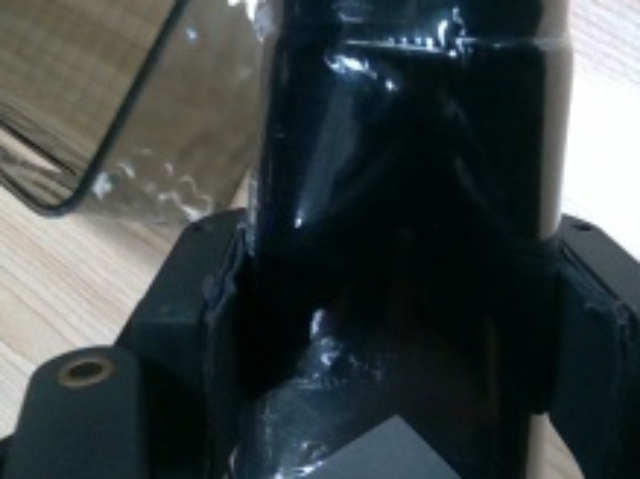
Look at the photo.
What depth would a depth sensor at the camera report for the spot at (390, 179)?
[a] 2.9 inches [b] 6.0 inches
a
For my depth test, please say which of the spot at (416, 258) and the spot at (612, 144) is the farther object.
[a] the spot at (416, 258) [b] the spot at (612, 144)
b
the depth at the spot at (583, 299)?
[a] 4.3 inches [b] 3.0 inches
b
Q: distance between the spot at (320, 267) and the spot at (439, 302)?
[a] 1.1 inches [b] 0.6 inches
b
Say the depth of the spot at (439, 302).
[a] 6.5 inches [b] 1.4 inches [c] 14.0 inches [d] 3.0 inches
d
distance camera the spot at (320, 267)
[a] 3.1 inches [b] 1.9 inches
a
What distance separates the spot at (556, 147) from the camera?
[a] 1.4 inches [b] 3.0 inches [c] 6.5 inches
b
